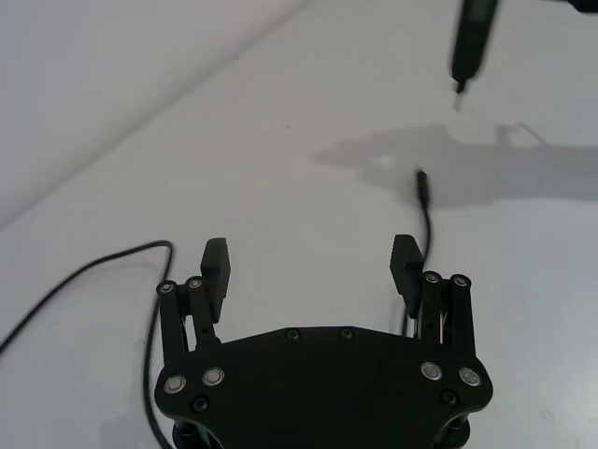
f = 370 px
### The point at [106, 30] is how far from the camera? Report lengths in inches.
16.2 inches

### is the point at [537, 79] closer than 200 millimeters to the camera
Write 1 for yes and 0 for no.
0

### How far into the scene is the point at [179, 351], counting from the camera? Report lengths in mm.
129 millimeters

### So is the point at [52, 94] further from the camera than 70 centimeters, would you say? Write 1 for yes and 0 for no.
0

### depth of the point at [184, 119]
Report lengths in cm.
50.7 centimeters

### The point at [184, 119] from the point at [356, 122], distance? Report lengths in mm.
243 millimeters

